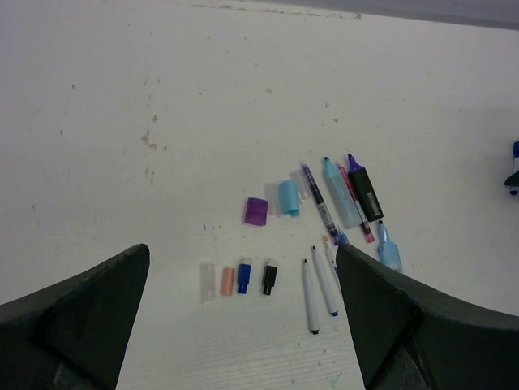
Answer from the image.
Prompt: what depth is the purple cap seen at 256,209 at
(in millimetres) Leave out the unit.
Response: 385

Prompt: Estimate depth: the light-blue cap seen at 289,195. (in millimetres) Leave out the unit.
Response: 394

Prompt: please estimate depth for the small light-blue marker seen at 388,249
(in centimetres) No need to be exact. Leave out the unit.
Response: 42

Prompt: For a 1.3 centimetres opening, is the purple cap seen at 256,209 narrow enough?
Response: No

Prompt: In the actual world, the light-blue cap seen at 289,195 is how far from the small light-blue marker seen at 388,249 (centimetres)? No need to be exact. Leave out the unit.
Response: 15

